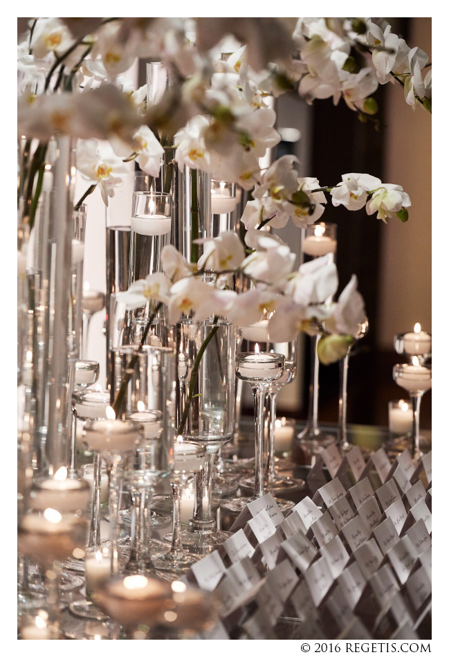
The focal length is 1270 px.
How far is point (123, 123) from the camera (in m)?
1.474
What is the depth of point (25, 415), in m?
1.714
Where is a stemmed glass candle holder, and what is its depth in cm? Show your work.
Pixel: (316, 249)
Edge pixels: (314, 453), (322, 222)
Size in the image = sqrt((322 - 314)**2 + (453 - 222)**2) = 231 px
Physical size ~ 51.4 cm
Depth = focal length * physical size / size in the image = 1270 * 51.4 / 231 = 282.6 cm
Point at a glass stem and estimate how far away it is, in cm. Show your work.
Pixel: (259, 437)
Edge pixels: (258, 496), (259, 383)
Size in the image = sqrt((259 - 258)**2 + (496 - 383)**2) = 113 px
Physical size ~ 18.7 cm
Depth = focal length * physical size / size in the image = 1270 * 18.7 / 113 = 210.2 cm
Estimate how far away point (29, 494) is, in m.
1.685
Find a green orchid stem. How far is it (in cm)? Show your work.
Pixel: (196, 376)
Edge pixels: (178, 435), (215, 317)
Size in the image = sqrt((215 - 178)**2 + (435 - 317)**2) = 124 px
Physical size ~ 18.8 cm
Depth = focal length * physical size / size in the image = 1270 * 18.8 / 124 = 192.5 cm
